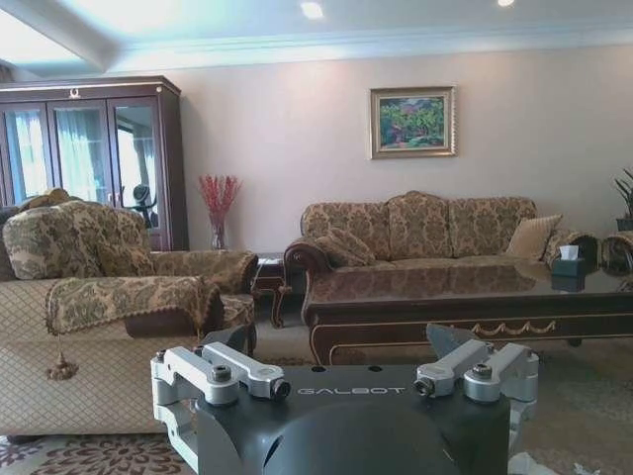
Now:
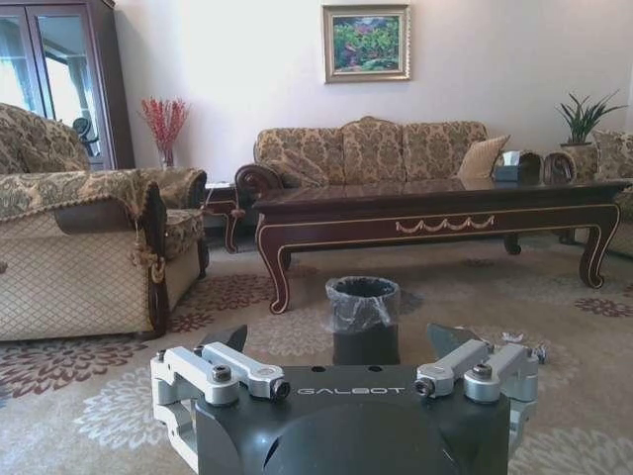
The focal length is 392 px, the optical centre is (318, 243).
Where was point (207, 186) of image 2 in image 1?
[256, 262]
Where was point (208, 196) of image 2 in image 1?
[257, 271]
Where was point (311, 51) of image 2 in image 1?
[358, 130]
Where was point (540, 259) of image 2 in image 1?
[605, 355]
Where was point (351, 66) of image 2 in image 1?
[397, 143]
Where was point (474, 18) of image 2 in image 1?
[519, 97]
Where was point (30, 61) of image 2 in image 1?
[105, 144]
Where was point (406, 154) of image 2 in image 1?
[453, 230]
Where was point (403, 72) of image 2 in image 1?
[448, 149]
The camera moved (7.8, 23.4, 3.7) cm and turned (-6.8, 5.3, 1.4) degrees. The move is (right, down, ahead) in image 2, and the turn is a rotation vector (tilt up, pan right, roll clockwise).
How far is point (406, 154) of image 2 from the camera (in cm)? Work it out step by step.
Same point in image 1: (453, 230)
Lens distortion: small
Without the rotation = (453, 230) rotated by (6.8, -5.3, -1.4) degrees = (414, 181)
Parallax in y = 181 - 154 = 27 px
Pixels from centre = 181 - 243 = -62 px
Depth = (focal length * move down - pixels from centre * move ahead) / parallax = (392 * 23.4 - (-62) * 3.7) / 27 = (9172.8 - (-229.4)) / 27 = 9402.2 / 27 = 348.2 cm
